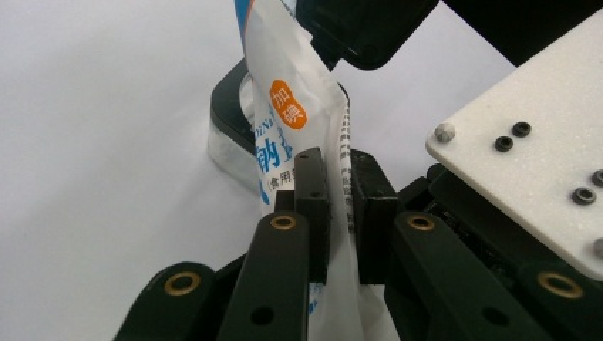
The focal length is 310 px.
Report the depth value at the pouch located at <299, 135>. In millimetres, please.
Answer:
124
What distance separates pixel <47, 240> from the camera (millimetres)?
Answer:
198
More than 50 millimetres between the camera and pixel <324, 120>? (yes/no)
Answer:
Yes
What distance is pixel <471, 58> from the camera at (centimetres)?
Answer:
38.8
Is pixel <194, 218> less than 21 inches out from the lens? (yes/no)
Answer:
Yes
